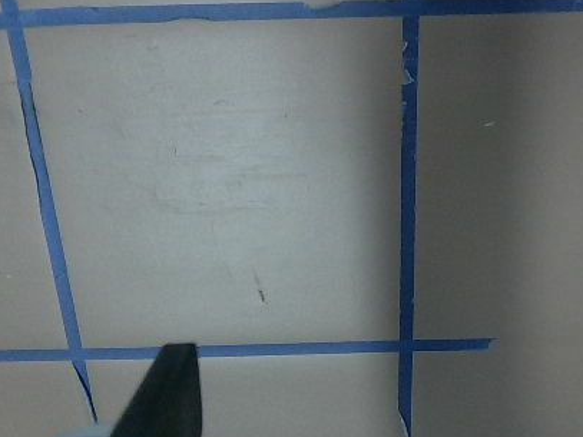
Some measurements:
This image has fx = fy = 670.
Looking through the camera, the spot at pixel <85, 335> is about 19.6 inches away.
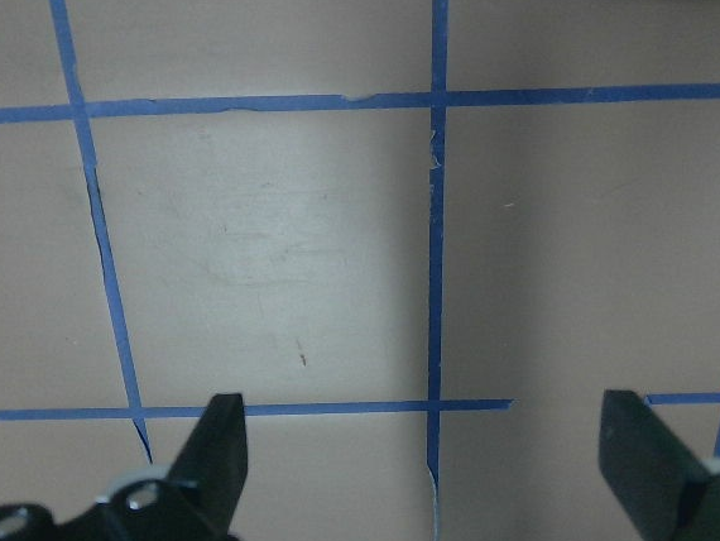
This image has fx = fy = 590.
Looking through the camera, the spot at pixel <30, 94> is about 15.5 inches away.
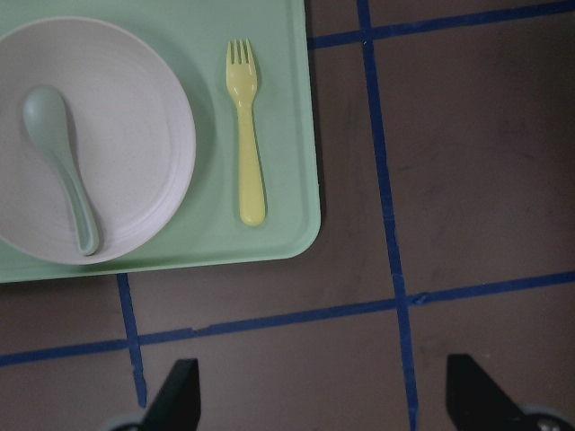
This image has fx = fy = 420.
Looking through the camera, the spot at pixel <503, 241> is about 14.8 inches away.
